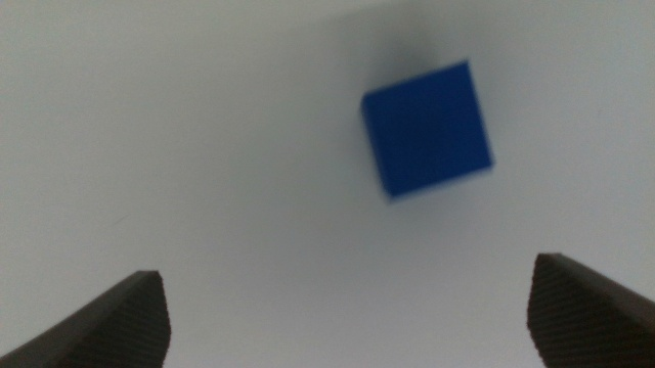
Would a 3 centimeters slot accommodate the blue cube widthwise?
no
